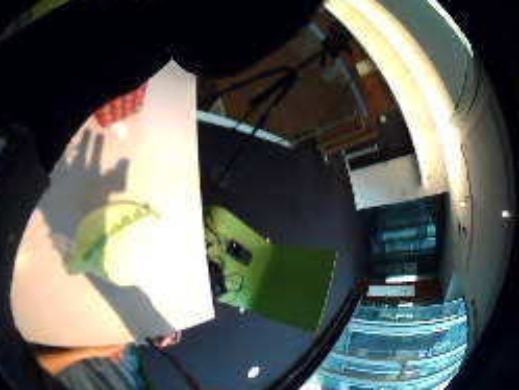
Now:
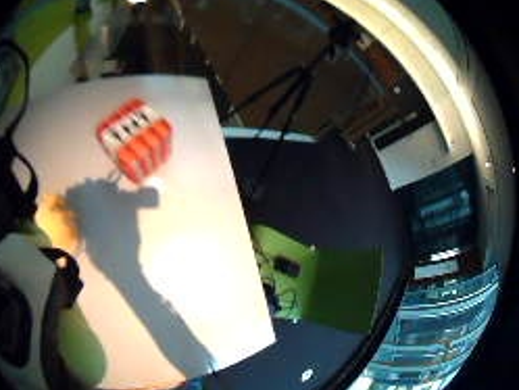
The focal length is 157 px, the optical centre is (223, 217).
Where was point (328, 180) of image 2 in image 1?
[295, 184]
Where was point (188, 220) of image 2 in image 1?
[140, 173]
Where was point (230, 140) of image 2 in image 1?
[207, 126]
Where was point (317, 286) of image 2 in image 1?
[267, 277]
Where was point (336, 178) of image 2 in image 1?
[303, 184]
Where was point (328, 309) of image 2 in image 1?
[276, 300]
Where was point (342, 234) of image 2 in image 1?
[300, 237]
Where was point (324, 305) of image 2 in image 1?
[272, 295]
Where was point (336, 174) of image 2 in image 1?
[304, 180]
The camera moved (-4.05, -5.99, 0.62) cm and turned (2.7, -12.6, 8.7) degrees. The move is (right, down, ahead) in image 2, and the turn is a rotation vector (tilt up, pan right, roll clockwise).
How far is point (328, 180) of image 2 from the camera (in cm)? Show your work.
Same point in image 1: (295, 184)
Lens distortion: too large to triangulate
Depth ≈ 186.7 cm
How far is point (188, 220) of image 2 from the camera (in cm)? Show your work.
Same point in image 1: (140, 173)
Lens distortion: too large to triangulate
Depth ≈ 32.5 cm
